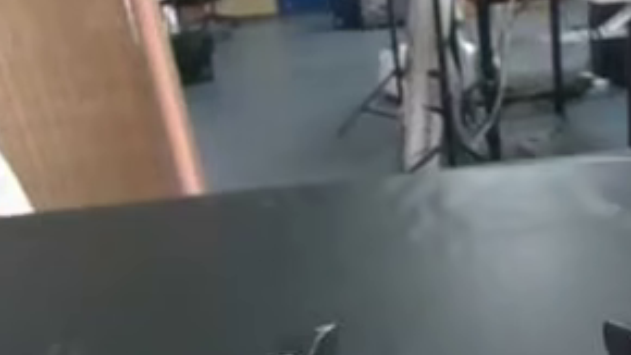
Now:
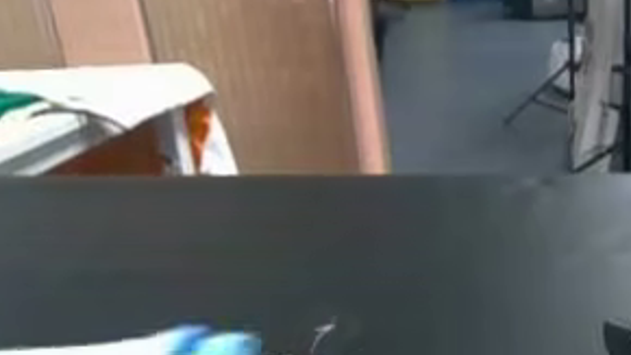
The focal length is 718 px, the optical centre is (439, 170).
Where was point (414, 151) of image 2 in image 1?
[248, 168]
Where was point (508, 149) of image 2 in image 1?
[341, 159]
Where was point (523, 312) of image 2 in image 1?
[252, 321]
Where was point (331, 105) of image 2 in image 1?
[143, 131]
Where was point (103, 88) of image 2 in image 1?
out of view
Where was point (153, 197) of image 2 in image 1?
out of view
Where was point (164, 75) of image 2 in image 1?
out of view
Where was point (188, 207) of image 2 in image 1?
out of view
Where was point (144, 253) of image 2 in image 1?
out of view
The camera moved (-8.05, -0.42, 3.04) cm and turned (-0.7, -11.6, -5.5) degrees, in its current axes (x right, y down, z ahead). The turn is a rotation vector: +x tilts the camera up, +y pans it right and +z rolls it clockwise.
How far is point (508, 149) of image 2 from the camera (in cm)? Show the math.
In image 1: (341, 159)
Lens distortion: small
Corrected for the turn = (341, 159) rotated by (0.7, 11.6, 5.5) degrees = (489, 148)
Shift in x = 489 − 508 = -19 px
Pixels from centre = 489 − 439 = 50 px
Depth = (focal length × move right − pixels from centre × move ahead) ÷ shift = (718 × (-8.05) − 50 × 3.04) ÷ (-19) = (-5779.9 − 152) ÷ (-19) = -5931.9 ÷ (-19) = 312.2 cm
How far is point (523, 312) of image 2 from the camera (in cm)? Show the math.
In image 1: (252, 321)
Lens distortion: small
Corrected for the turn = (252, 321) rotated by (0.7, 11.6, 5.5) degrees = (389, 296)
Shift in x = 389 − 523 = -134 px
Pixels from centre = 389 − 439 = -50 px
Depth = (focal length × move right − pixels from centre × move ahead) ÷ shift = (718 × (-8.05) − (-50) × 3.04) ÷ (-134) = (-5779.9 − (-152)) ÷ (-134) = -5627.9 ÷ (-134) = 42.0 cm
